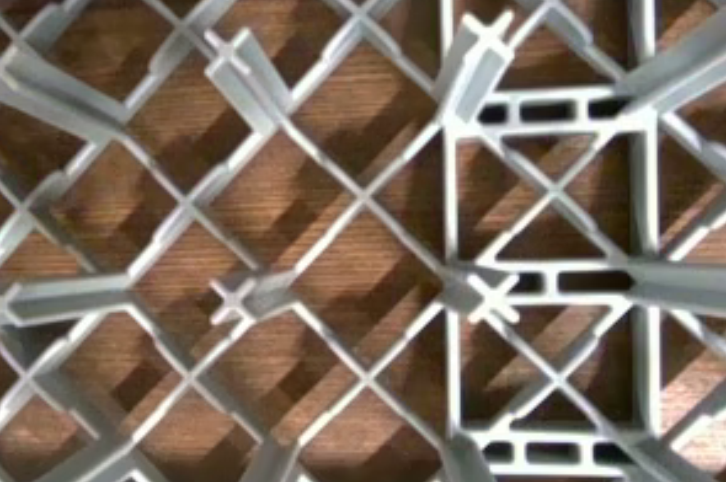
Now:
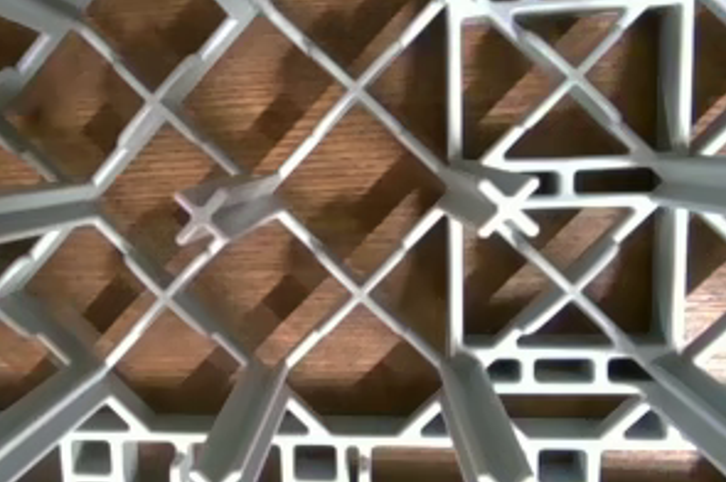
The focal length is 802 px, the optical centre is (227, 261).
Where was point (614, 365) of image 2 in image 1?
[598, 448]
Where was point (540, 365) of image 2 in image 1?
[531, 447]
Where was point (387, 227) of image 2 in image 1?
[391, 319]
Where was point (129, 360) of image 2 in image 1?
[153, 437]
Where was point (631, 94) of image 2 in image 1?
[607, 207]
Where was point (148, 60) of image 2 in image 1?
[181, 166]
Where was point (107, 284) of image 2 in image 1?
[135, 366]
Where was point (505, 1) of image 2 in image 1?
[493, 124]
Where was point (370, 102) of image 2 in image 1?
[376, 208]
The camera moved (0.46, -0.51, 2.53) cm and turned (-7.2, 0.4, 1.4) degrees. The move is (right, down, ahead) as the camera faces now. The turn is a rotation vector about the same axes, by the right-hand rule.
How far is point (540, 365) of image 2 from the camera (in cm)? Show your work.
Match in image 1: (531, 447)
Lens distortion: small
Without the rotation = (531, 447) rotated by (7.2, -0.4, -1.4) degrees = (522, 336)
Shift in y = 336 − 365 = -29 px
Pixels from centre = 336 − 261 = 75 px
Depth = (focal length × move down − pixels from centre × move ahead) ÷ shift = (802 × (-0.51) − 75 × 2.53) ÷ (-29) = (-409.02 − 189.75) ÷ (-29) = -598.77 ÷ (-29) = 20.6 cm
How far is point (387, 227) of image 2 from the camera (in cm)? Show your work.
Match in image 1: (391, 319)
Lens distortion: small
Without the rotation = (391, 319) rotated by (7.2, -0.4, -1.4) degrees = (385, 214)
Shift in y = 214 − 227 = -13 px
Pixels from centre = 214 − 261 = -47 px
Depth = (focal length × move down − pixels from centre × move ahead) ÷ shift = (802 × (-0.51) − (-47) × 2.53) ÷ (-13) = (-409.02 − (-118.91)) ÷ (-13) = -290.11 ÷ (-13) = 22.3 cm
